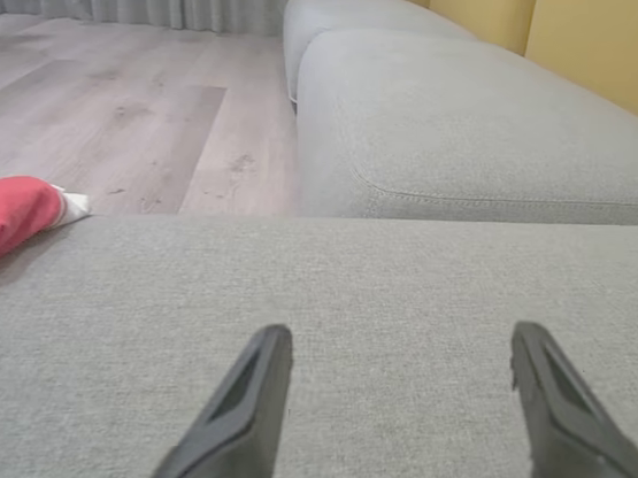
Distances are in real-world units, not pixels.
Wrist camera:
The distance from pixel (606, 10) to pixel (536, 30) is 362 millimetres.
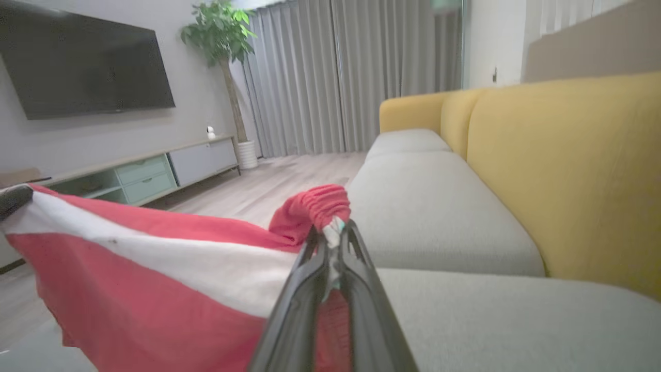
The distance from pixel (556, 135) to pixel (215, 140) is 2865 millimetres.
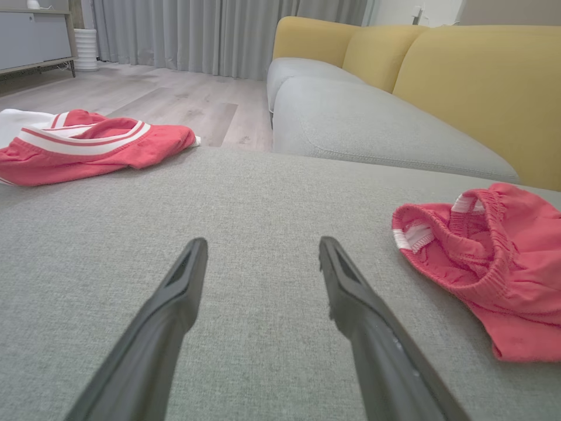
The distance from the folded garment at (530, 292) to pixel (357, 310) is 184 millimetres.
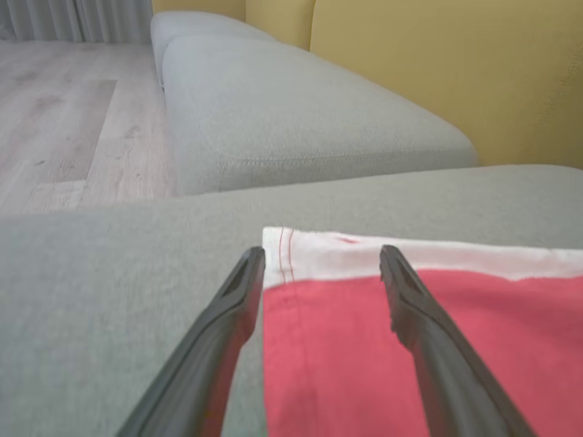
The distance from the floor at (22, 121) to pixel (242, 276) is 1633 millimetres.
